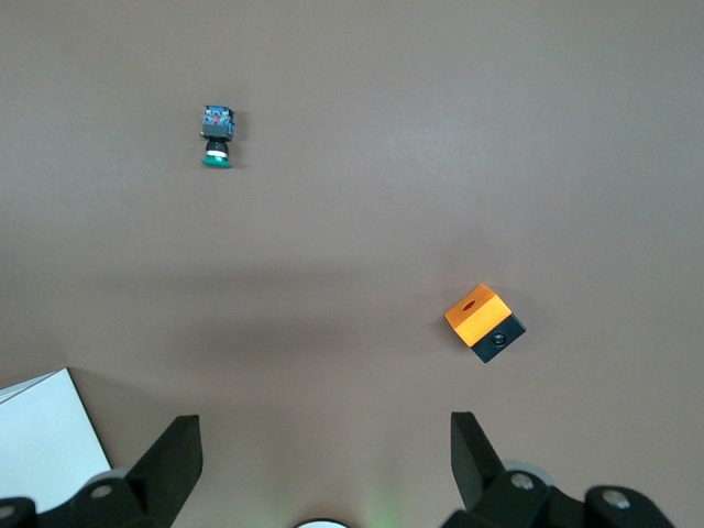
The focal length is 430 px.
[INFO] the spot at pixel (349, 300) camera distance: 63.2 cm
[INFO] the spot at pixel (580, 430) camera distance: 65.4 cm
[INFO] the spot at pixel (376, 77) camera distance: 58.0 cm
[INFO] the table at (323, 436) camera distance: 67.0 cm
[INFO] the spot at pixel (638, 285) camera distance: 61.4 cm
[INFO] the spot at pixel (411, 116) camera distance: 58.7 cm
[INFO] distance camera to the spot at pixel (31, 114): 60.1 cm
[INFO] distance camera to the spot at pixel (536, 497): 9.8 cm
